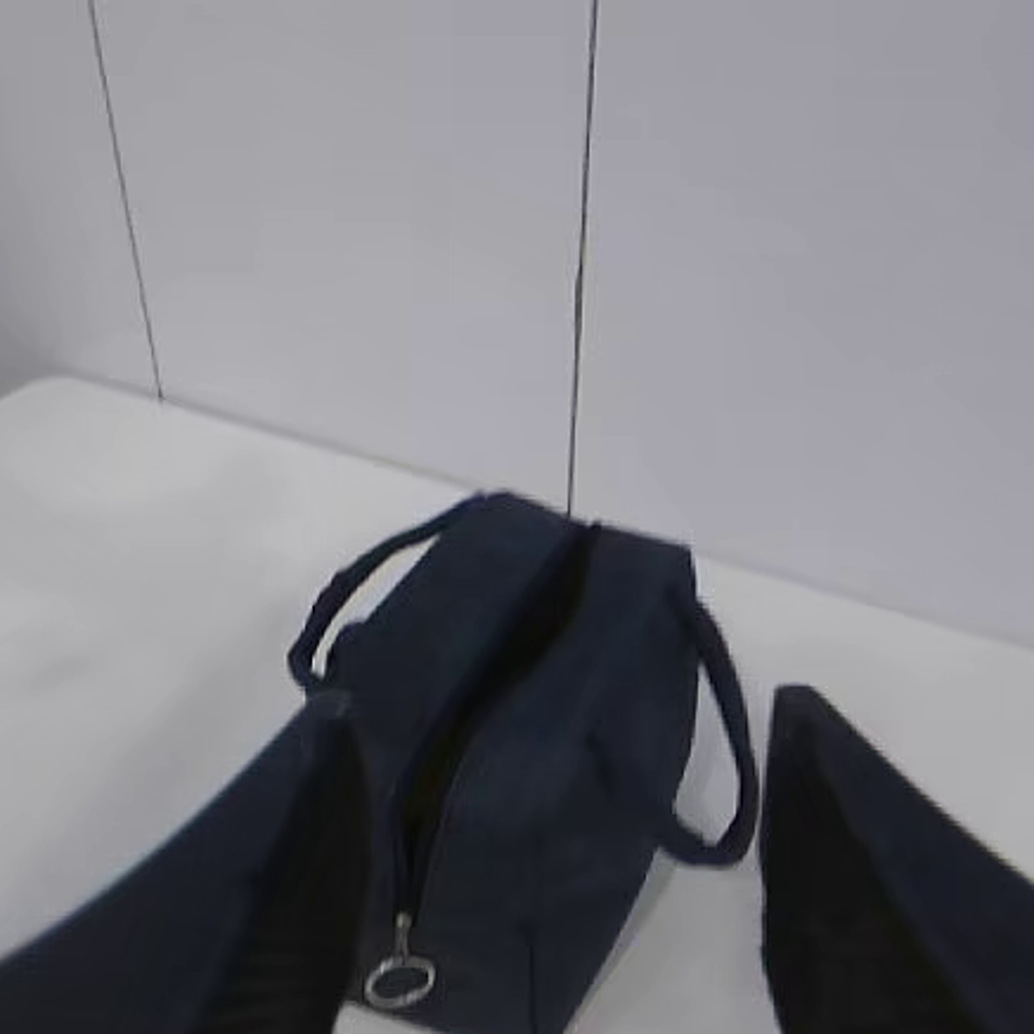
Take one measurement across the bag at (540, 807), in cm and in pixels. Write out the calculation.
Physical size ≈ 23.8 cm
Opposite edges: (481, 495), (578, 1007)
Size in the image = √((578 - 481)² + (1007 - 495)²) = 521 px
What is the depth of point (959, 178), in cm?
63.8
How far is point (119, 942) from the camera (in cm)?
7.5
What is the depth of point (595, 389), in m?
0.82
